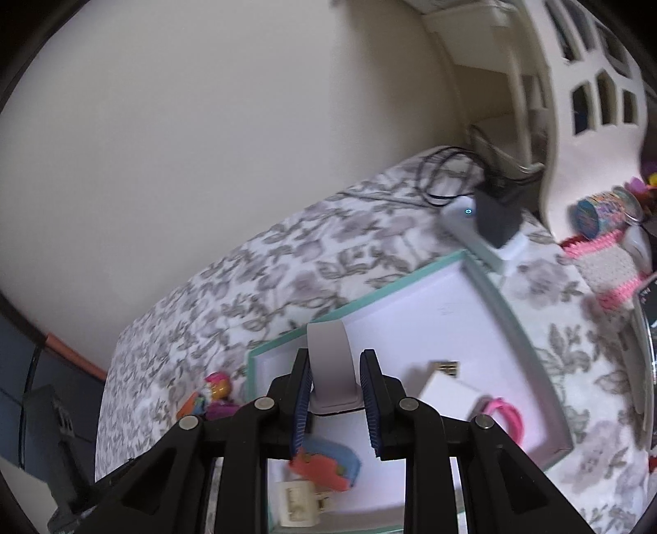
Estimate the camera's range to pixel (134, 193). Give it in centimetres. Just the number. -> 43.0
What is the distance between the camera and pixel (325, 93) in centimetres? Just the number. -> 36.3
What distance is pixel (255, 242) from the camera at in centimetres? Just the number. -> 51.9
